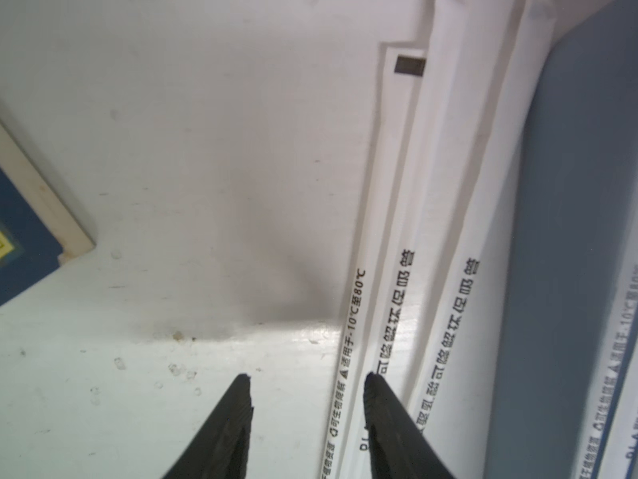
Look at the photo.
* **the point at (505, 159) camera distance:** 9.9 cm
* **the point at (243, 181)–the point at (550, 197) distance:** 10.4 cm
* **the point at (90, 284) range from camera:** 10.1 cm
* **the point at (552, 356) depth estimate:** 9.3 cm
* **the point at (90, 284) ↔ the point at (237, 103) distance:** 8.5 cm
